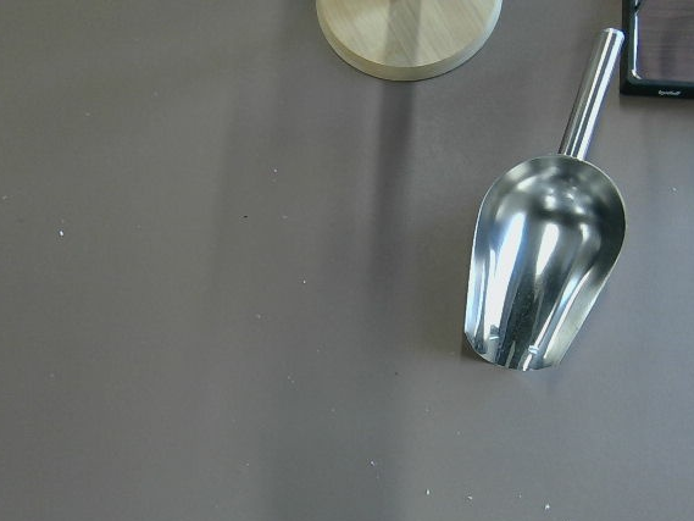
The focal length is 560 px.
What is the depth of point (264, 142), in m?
0.45
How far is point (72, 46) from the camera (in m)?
0.48
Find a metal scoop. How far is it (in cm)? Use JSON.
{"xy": [550, 225], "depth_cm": 39.5}
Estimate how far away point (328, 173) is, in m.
0.44
